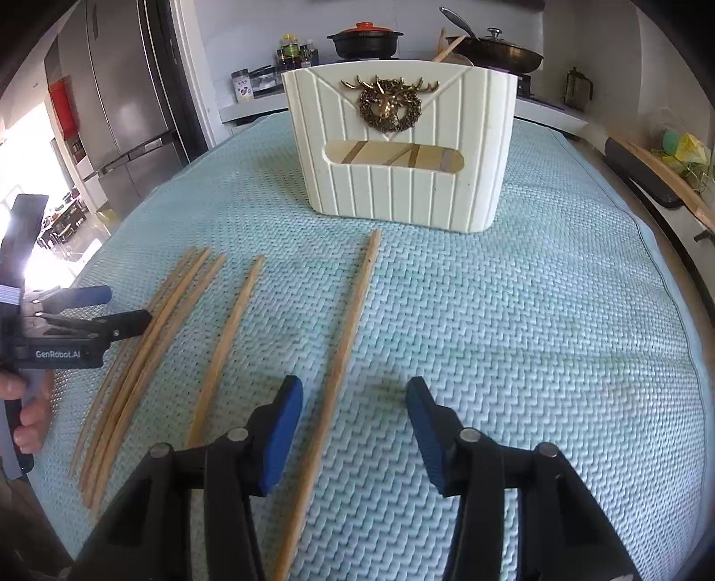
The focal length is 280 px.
Q1. Based on this photo, what's the distance between the cream utensil holder seen at <398, 160> and the surface at <219, 226>, in meters? Roughly is fine. Format: JSON
A1. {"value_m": 0.18}

Q2. Quick one: depth of the cream utensil holder seen at <398, 160>, in meters? Roughly is fine. Format: JSON
A2. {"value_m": 0.17}

Q3. What's the camera's distance to the surface at <219, 226>, in meters? Roughly is fine. Format: JSON
A3. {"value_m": 0.24}

Q4. Estimate the camera's range to the surface at <325, 103>. [meters] Roughly is fine. Format: JSON
A4. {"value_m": 0.14}

